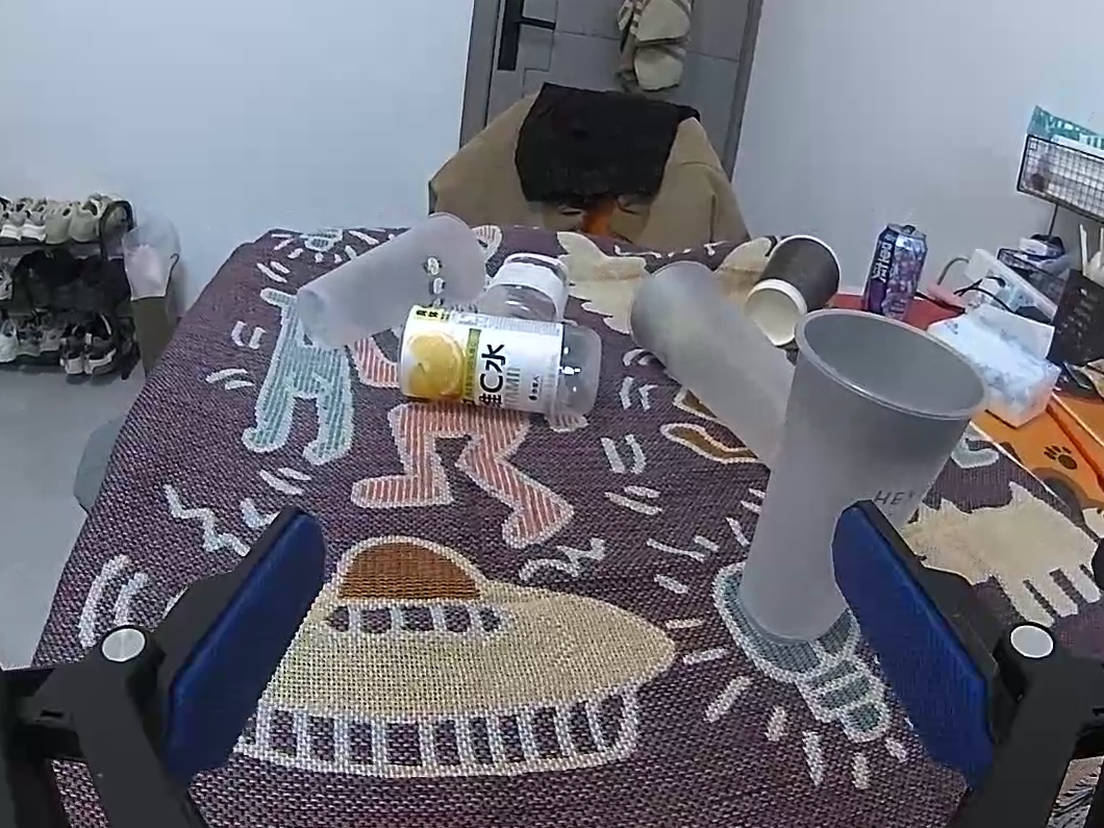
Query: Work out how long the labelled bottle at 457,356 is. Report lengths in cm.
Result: 13.1 cm
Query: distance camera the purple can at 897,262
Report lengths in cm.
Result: 69.6 cm
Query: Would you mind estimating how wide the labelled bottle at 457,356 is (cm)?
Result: 6.0 cm
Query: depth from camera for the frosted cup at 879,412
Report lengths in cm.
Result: 20.6 cm
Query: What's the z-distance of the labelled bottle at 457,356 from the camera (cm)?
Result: 40.9 cm
